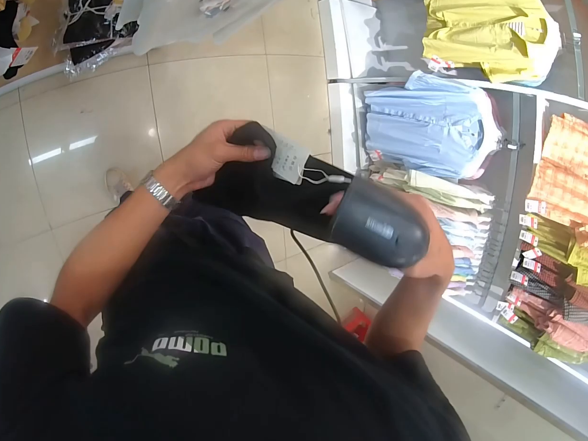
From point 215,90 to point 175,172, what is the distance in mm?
991

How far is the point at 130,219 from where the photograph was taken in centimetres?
32.2

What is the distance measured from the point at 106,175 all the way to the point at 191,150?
2.940ft

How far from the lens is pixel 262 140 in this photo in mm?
351

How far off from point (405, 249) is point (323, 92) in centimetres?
142.7

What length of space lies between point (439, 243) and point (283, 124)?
124.1cm

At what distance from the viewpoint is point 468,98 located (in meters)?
0.953

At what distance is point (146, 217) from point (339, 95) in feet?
4.468

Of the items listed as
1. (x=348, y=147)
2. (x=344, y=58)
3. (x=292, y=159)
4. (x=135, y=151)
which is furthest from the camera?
(x=348, y=147)

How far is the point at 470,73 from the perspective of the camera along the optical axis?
1031 millimetres

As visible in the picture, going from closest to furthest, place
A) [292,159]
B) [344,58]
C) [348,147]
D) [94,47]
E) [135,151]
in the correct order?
[292,159] → [94,47] → [135,151] → [344,58] → [348,147]

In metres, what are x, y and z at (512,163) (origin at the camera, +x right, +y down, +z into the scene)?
(0.911, -0.250, 0.948)

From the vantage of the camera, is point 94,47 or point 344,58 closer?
point 94,47

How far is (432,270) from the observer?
28.7 cm

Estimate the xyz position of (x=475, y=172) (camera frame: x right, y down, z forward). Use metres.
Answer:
(0.799, -0.220, 1.089)

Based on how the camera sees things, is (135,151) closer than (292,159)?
No

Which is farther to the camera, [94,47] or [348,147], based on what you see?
[348,147]

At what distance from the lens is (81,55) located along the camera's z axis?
713 millimetres

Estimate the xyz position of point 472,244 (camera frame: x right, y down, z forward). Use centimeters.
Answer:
(83.0, 9.6, 117.0)

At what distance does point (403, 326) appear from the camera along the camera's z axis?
1.228 ft

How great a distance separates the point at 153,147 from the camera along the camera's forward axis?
3.523 ft

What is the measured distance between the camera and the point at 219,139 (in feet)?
1.104

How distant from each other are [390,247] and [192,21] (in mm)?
593
